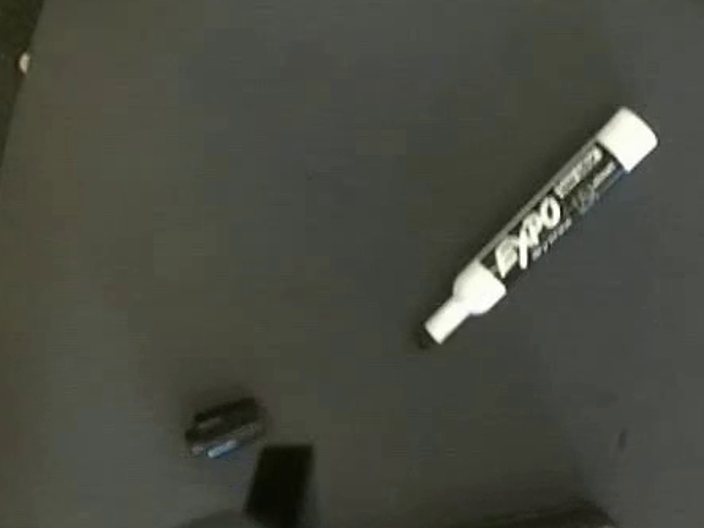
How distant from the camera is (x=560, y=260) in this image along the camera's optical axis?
1.489 ft

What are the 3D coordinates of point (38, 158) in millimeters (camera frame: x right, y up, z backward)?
(-113, 38, -430)

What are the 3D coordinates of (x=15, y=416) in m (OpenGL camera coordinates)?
(-0.126, -0.058, -0.441)

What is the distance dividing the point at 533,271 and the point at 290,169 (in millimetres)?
103

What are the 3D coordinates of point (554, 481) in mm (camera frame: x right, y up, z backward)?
(84, -90, -471)

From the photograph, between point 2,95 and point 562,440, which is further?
point 2,95

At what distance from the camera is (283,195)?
0.431 m

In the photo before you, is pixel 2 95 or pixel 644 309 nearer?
pixel 644 309

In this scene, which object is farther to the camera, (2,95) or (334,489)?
(2,95)

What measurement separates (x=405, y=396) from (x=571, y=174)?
10.7 centimetres

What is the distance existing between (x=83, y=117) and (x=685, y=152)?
230mm

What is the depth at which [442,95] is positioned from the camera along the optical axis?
0.434m

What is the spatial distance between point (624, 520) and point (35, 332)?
0.820ft

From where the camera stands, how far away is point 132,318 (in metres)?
0.433

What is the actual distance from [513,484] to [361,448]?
0.066 metres

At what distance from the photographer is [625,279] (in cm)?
46.0

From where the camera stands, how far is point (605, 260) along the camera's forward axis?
1.500 feet

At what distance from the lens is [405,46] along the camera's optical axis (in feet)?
1.408

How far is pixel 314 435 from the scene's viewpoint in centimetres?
44.9

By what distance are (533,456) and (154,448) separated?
151mm

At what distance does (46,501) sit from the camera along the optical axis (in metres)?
0.441
